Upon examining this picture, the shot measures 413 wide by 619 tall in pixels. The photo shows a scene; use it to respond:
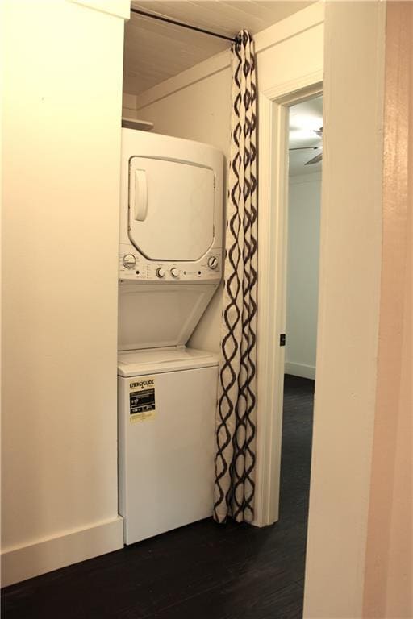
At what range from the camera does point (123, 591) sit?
2.12 metres

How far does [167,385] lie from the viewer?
2586 mm

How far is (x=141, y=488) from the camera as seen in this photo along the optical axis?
2.52m

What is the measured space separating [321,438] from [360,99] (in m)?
0.60

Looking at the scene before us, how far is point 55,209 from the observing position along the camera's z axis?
2.20 m

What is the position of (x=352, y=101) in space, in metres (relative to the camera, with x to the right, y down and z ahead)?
(0.25, -0.36, 0.88)

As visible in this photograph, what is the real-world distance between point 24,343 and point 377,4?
1796 millimetres

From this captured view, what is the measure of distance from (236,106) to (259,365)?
1.34 m

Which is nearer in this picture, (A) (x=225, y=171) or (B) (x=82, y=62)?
(B) (x=82, y=62)

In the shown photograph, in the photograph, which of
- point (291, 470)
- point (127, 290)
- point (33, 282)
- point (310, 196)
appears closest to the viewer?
point (33, 282)

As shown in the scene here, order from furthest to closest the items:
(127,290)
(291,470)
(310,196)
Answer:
1. (310,196)
2. (291,470)
3. (127,290)

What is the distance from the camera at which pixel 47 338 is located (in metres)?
2.21

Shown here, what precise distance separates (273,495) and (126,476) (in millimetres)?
820

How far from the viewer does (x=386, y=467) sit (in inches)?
33.5

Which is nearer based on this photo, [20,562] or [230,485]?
[20,562]

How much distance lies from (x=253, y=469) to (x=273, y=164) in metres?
1.59

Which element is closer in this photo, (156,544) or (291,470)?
(156,544)

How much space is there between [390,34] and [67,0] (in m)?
1.79

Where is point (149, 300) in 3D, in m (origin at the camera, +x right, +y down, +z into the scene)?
(-0.30, -0.05, 2.72)

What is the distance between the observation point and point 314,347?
6.30 m

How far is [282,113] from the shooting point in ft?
8.64

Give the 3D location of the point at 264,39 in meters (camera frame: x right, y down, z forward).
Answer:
(0.29, -1.35, 2.57)

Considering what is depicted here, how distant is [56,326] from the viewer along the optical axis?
2.24 metres
